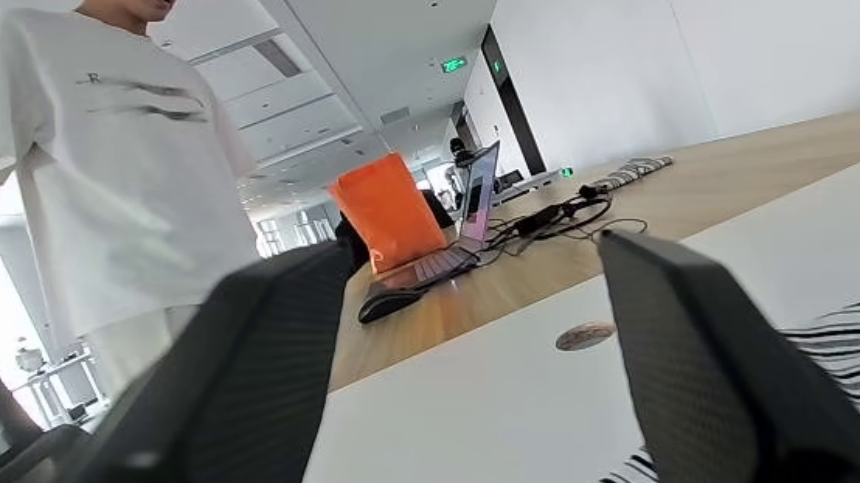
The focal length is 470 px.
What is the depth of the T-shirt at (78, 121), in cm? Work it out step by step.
Real size ≈ 56.6 cm
Opposite edges: (14, 11), (186, 303)
Size in pixels = √((186 − 14)² + (303 − 11)²) = 339 px
Depth = focal length × real size / size in pixels = 470 × 56.6 / 339 = 78.5 cm
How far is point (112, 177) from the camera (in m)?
0.815
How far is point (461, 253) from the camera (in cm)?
108.3
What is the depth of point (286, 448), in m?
0.070
